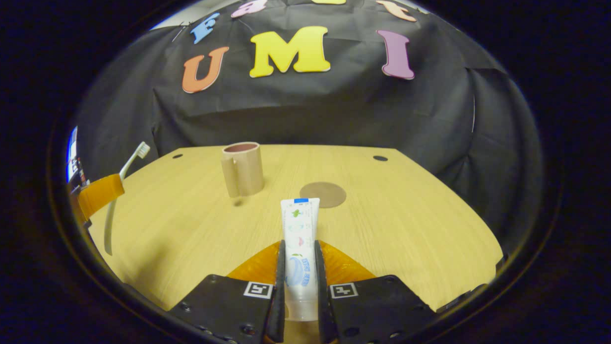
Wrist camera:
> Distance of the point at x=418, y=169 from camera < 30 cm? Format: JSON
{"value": false}
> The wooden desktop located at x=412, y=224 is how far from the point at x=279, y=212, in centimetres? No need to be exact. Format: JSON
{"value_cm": 24}
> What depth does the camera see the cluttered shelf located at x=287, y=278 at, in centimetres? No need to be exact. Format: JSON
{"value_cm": null}
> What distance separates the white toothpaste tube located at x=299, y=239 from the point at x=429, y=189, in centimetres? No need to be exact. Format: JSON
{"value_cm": 38}
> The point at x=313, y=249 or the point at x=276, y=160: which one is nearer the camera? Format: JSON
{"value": "point at x=313, y=249"}
